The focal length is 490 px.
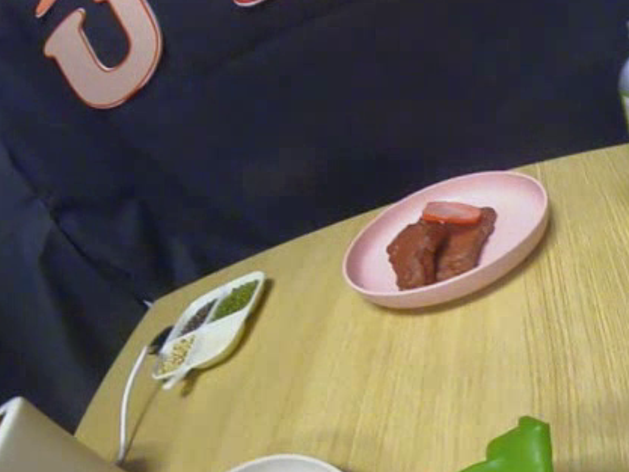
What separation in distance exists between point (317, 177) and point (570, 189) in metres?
0.437

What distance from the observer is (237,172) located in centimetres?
88.7

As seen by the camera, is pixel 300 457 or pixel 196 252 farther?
pixel 196 252

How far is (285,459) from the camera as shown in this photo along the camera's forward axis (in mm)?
297

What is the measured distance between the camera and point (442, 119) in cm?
66.1

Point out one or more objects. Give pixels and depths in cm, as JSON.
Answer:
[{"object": "small divided dish", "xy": [213, 326], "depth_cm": 60.0}, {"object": "pink plate", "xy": [515, 217], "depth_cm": 45.5}]

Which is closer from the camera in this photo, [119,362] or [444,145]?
[444,145]

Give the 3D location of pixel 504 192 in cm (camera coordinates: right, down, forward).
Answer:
(19.3, -5.7, 49.6)

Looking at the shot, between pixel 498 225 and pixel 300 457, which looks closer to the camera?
pixel 300 457

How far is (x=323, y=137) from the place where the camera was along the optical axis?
76.5 centimetres

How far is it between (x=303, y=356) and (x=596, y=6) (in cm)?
55.9

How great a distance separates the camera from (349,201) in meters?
0.817

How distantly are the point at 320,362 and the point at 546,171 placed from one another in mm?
355

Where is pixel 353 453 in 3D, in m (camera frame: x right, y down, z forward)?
(0.019, 0.167, 0.310)

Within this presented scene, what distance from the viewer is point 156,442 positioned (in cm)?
49.7

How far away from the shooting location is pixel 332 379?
40.0cm

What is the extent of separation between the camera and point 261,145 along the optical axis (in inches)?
32.43

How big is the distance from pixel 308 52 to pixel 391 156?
0.227 meters
